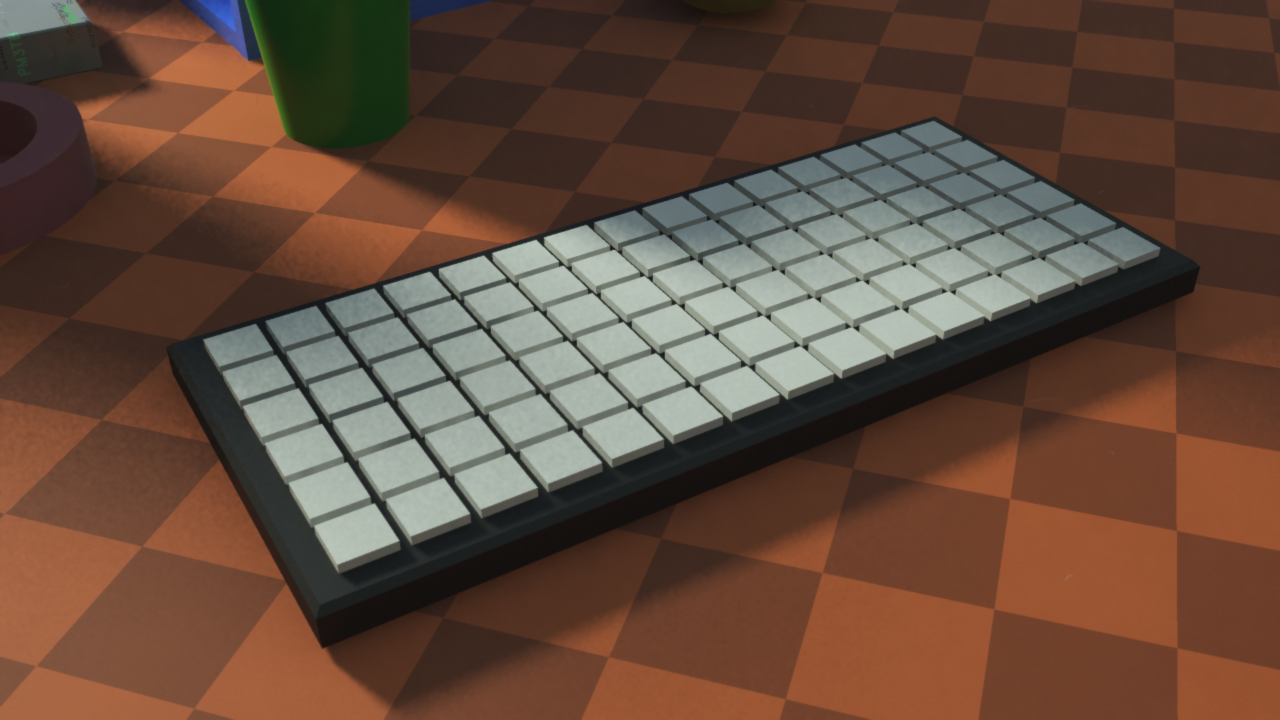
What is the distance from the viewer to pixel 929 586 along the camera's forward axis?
34.3 cm

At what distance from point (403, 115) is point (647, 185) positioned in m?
0.11

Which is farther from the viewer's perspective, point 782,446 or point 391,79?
point 391,79

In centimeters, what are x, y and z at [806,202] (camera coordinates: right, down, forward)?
(5.7, -5.4, 46.9)

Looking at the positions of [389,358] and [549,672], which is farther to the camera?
[389,358]

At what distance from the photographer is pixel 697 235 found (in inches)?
17.78

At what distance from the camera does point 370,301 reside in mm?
420

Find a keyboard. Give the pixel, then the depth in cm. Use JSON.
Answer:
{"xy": [643, 360], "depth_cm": 39.4}

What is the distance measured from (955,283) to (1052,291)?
0.097ft

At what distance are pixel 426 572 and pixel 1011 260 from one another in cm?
21.9

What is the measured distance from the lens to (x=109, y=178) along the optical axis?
523 mm

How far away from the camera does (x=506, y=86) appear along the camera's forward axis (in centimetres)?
59.0

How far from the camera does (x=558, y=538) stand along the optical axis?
1.142 feet

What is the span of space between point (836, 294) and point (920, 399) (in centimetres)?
4.4

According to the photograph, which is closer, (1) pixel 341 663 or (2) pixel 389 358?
(1) pixel 341 663

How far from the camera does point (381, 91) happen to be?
0.54 m

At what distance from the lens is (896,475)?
1.239 ft

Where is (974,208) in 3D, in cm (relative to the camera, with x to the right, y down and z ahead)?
(11.4, -5.2, 46.5)
